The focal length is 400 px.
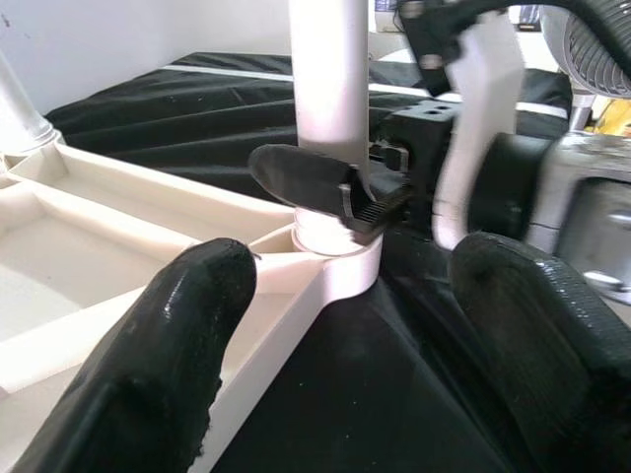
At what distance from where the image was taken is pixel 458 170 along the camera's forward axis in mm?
151

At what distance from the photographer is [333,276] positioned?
0.243m

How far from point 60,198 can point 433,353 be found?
299mm

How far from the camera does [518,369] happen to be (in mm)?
73

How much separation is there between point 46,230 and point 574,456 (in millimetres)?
362

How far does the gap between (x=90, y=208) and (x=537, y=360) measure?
1.020 feet

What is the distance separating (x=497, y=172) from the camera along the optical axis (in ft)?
0.469

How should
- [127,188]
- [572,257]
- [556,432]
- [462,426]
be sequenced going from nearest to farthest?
[556,432] < [572,257] < [462,426] < [127,188]

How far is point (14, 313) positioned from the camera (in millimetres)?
247

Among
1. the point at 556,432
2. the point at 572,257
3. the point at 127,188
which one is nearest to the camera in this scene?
the point at 556,432

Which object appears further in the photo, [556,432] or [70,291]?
[70,291]

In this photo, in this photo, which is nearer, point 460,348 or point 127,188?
point 460,348

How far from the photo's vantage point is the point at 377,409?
0.202 metres

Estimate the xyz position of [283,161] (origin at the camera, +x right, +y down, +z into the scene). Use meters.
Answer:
(-0.015, -0.035, 0.185)

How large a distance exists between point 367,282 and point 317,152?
9.9cm

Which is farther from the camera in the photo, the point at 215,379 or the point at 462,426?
the point at 462,426

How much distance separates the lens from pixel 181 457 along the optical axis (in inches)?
2.53

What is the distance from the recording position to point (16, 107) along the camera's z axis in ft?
1.077

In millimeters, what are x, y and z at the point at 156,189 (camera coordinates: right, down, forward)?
(-127, -38, 315)

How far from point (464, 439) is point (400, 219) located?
0.355 feet

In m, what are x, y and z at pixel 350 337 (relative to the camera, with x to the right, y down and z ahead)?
(0.020, 0.059, 0.236)

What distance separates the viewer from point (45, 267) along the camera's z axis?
0.915 ft

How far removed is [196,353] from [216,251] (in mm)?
24
